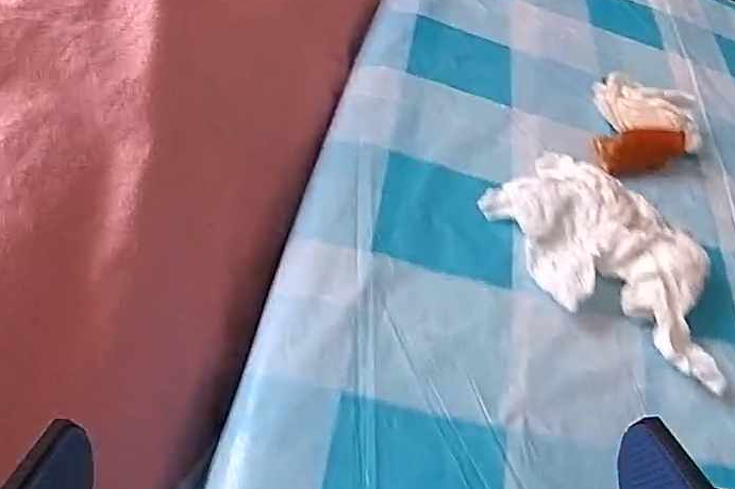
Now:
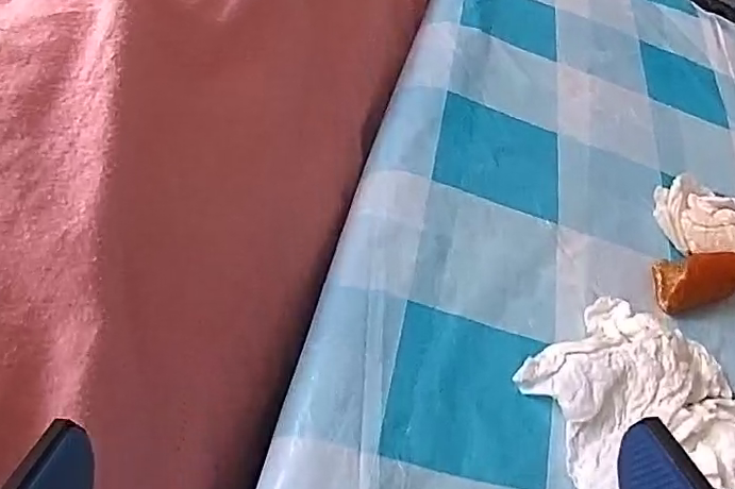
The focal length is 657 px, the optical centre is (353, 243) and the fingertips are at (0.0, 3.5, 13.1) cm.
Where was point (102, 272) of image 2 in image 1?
[154, 108]
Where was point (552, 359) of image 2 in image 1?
[509, 191]
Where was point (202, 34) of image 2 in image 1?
out of view
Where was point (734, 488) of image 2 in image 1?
[676, 296]
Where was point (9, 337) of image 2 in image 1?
[80, 149]
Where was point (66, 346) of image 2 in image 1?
[125, 157]
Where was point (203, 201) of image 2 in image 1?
[227, 73]
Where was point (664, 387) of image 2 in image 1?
[606, 212]
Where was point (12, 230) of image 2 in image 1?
[83, 77]
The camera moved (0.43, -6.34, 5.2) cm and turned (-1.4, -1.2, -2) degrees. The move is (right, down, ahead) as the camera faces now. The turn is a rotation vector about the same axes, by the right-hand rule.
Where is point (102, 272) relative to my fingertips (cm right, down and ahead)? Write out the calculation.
Same point in image 1: (154, 108)
Lens distortion: small
With the camera's turn undone = (154, 108) rotated by (1.4, 1.2, 2) degrees = (173, 85)
Parallax in y = 85 - 272 = -187 px
Pixels from centre = 85 - 243 = -158 px
Depth = (focal length · move down - pixels from centre · move ahead) / parallax = (657 · (-6.34) - (-158) · 5.2) / (-187) = (-4165.38 - (-821.6)) / (-187) = -3343.78 / (-187) = 17.9 cm
Right of the camera ≈ -7.2 cm
Down from the camera ≈ 0.8 cm
From the fingertips = (right, down, depth) - fingertips = (-7.2, 0.8, 17.9) - (0.0, 3.5, 13.1) = (-7.2, -2.7, 4.8) cm
Between the fingers? no
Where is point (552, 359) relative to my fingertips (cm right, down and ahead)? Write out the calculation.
Same point in image 1: (509, 191)
Lens distortion: small
With the camera's turn undone = (509, 191) rotated by (1.4, 1.2, 2) degrees = (526, 180)
Parallax in y = 180 - 359 = -179 px
Pixels from centre = 180 - 243 = -63 px
Depth = (focal length · move down - pixels from centre · move ahead) / parallax = (657 · (-6.34) - (-63) · 5.2) / (-179) = (-4165.38 - (-327.6)) / (-179) = -3837.78 / (-179) = 21.4 cm
Right of the camera ≈ 6.8 cm
Down from the camera ≈ 4.0 cm
From the fingertips = (right, down, depth) - fingertips = (6.8, 4.0, 21.4) - (0.0, 3.5, 13.1) = (6.8, 0.5, 8.3) cm
Between the fingers? no
